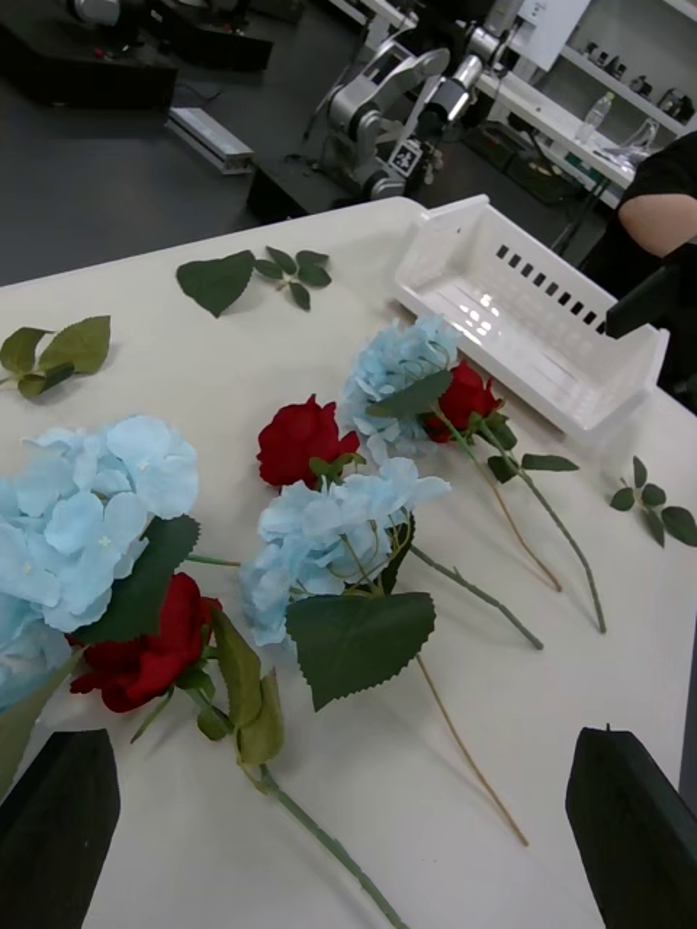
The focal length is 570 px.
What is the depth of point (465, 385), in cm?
58.2
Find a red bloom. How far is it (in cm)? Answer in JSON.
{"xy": [465, 392], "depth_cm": 58.4}
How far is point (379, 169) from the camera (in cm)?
225.2
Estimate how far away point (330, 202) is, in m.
2.41
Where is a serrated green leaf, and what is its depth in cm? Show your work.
Pixel: (334, 646)
Endpoints: (353, 597), (382, 682)
Size in the image = sqrt((382 - 353)^2 + (682 - 597)^2) = 90 px
True size: about 5.1 cm
Depth = focal length * true size / size in the image = 570 * 5.1 / 90 = 32.3 cm
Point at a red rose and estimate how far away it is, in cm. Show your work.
Pixel: (289, 443)
Endpoints: (261, 477), (335, 416)
Size in the image = sqrt((335 - 261)^2 + (477 - 416)^2) = 96 px
True size: about 7.9 cm
Depth = focal length * true size / size in the image = 570 * 7.9 / 96 = 46.9 cm
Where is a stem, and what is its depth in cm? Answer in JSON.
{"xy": [482, 595], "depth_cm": 49.0}
